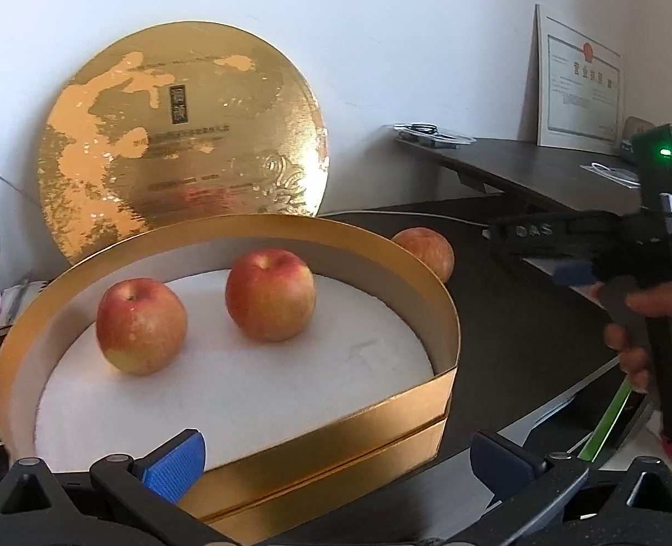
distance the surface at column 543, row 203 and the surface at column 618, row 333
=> 251 millimeters
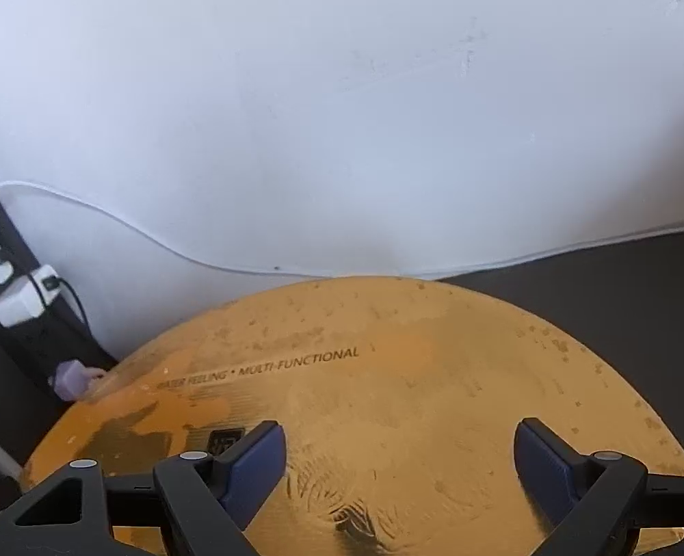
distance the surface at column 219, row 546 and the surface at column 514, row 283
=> 376 millimeters
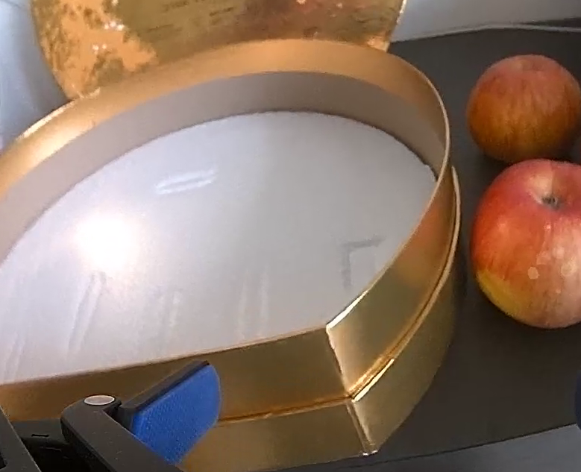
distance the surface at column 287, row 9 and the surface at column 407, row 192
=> 218 millimeters
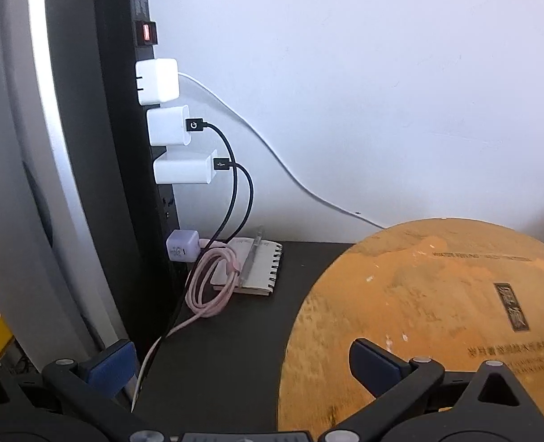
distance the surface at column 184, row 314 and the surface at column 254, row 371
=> 116 millimeters
